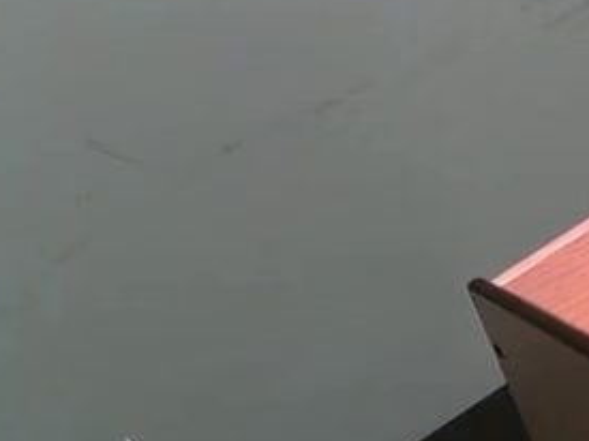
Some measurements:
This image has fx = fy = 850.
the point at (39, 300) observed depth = 38.5 cm
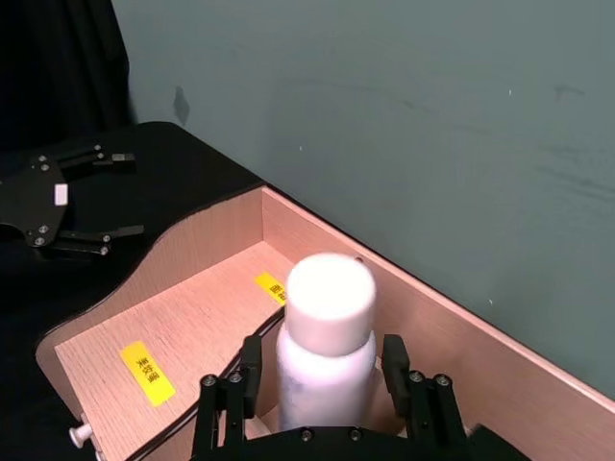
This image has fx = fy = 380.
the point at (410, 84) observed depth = 35.2 cm
